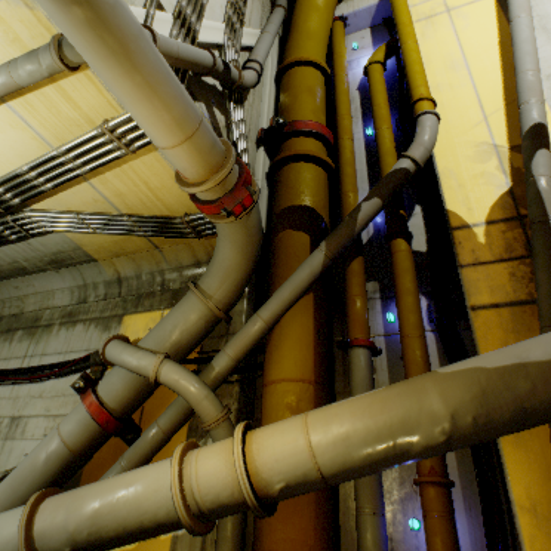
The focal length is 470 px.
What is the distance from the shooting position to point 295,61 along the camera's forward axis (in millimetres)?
7353

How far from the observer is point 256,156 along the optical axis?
22.0 ft

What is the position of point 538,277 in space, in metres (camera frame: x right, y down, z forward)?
(2.23, -0.03, 4.32)

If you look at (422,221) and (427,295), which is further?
(422,221)

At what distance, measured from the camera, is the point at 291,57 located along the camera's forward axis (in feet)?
25.1

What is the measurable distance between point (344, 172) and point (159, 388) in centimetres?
360

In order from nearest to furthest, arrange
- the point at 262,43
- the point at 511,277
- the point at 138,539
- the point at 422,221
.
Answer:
the point at 138,539 → the point at 511,277 → the point at 422,221 → the point at 262,43

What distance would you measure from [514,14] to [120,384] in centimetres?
642

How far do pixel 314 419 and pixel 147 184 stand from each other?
308 centimetres

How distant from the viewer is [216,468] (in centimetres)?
374

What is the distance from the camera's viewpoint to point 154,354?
4935mm

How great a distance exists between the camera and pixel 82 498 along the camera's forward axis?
160 inches

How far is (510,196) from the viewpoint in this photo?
17.2ft

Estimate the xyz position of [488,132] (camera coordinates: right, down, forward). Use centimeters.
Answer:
(254, -175, 572)

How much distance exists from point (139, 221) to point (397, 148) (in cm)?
375

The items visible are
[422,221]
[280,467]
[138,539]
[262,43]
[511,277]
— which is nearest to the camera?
[280,467]

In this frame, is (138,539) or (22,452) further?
(22,452)

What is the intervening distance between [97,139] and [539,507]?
478 cm

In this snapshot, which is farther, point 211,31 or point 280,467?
point 211,31

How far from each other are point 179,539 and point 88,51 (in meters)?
4.44

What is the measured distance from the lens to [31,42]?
3610mm

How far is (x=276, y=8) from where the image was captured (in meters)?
8.11

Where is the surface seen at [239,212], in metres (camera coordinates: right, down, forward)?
(-0.35, -0.61, 4.41)
